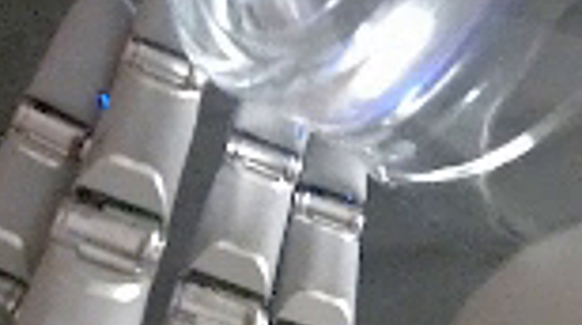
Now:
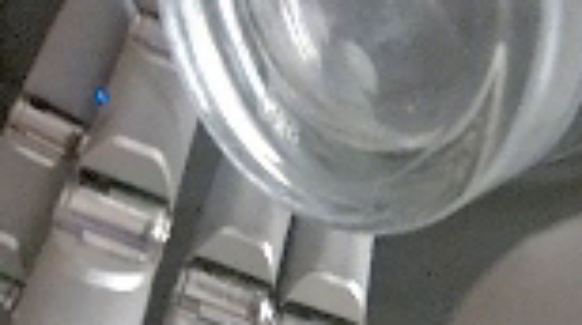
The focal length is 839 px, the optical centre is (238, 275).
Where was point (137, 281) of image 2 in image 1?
moved
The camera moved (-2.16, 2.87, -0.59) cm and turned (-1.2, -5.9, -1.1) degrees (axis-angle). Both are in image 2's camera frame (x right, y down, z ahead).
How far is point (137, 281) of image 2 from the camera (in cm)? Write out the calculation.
Match in image 1: it moved, so can't triangulate
Depth ≈ 12.0 cm
